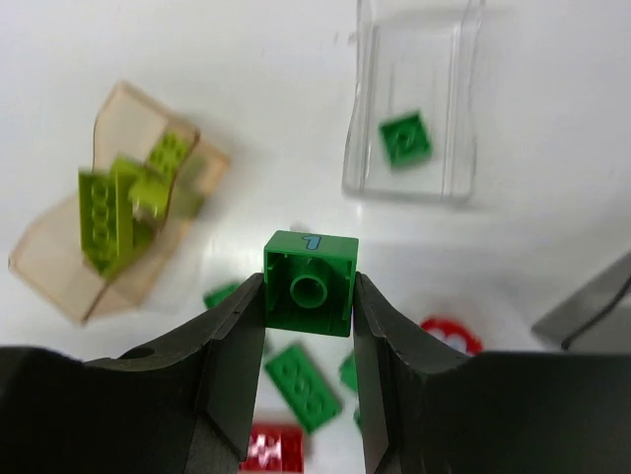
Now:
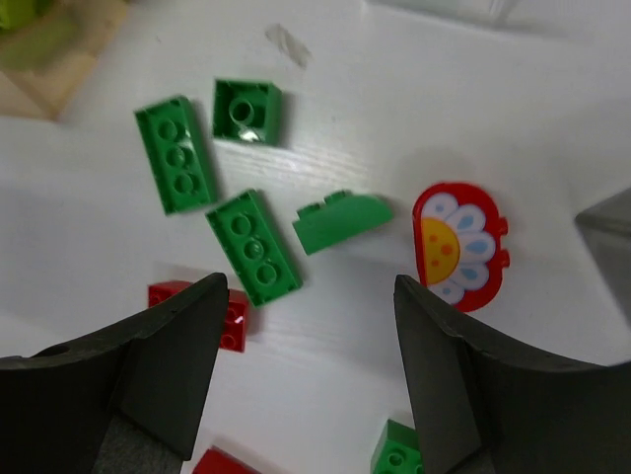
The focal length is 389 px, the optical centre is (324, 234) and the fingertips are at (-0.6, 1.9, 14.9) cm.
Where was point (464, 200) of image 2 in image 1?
[449, 331]
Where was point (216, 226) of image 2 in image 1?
[271, 373]
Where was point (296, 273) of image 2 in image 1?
[336, 401]
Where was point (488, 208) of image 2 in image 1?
[467, 334]
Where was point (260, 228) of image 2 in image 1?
[304, 369]
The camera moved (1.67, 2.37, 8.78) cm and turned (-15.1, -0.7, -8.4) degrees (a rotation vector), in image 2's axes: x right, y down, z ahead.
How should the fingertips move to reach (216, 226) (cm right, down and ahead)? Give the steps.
Same point in image 1: (271, 373)
Lens distortion: small
Without the rotation = (271, 373) rotated by (15.1, 0.7, 8.4) degrees = (267, 257)
Disparity in x = 267 − 216 = 51 px
Pixels from centre = 267 − 324 = -57 px
Depth = (focal length × move right − pixels from centre × move ahead) / disparity = (389 × 1.67 − (-57) × 8.78) / 51 = (649.63 − (-500.46)) / 51 = 1150.09 / 51 = 22.6 cm
Right of the camera = (x − centre x) × depth / focal length = (216 − 324) × 22.6 / 389 = -6.3 cm
Down from the camera = (y − centre y) × depth / focal length = (226 − 234) × 22.6 / 389 = -0.5 cm
Offset = (right, down, depth) − fingertips = (-6.3, -0.5, 22.6) − (-0.6, 1.9, 14.9) = (-5.7, -2.4, 7.7) cm
If I closed now, would that point be between the fingertips? no
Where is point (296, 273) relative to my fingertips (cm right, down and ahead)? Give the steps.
Same point in image 1: (336, 401)
Lens distortion: small
Without the rotation = (336, 401) rotated by (15.1, 0.7, 8.4) degrees = (324, 290)
Disparity in x = 324 − 296 = 28 px
Pixels from centre = 324 − 324 = 0 px
Depth = (focal length × move right − pixels from centre × move ahead) / disparity = (389 × 1.67 − 0 × 8.78) / 28 = (649.63 − 0) / 28 = 649.63 / 28 = 23.2 cm
Right of the camera = (x − centre x) × depth / focal length = (296 − 324) × 23.2 / 389 = -1.7 cm
Down from the camera = (y − centre y) × depth / focal length = (273 − 234) × 23.2 / 389 = 2.3 cm
Offset = (right, down, depth) − fingertips = (-1.7, 2.3, 23.2) − (-0.6, 1.9, 14.9) = (-1.1, 0.4, 8.3) cm
If I closed now, would that point be between the fingertips? no
